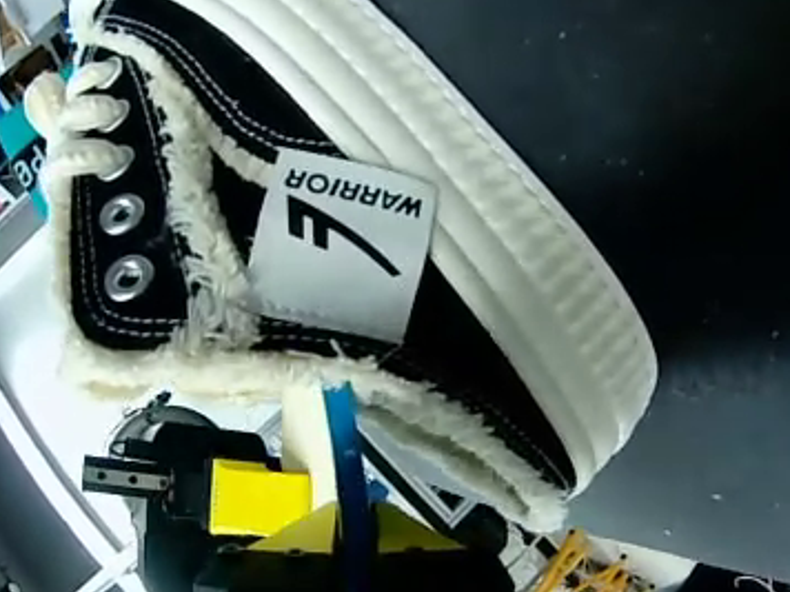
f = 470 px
When the shoe @ (231,56) is dragged toward the photo's centre, which side of it trails, right or left? -> left
Suppose two grippers wait at opposite side edges of the image. Which one, right or left, has the shorter reach to the shoe @ (231,56)? -> left
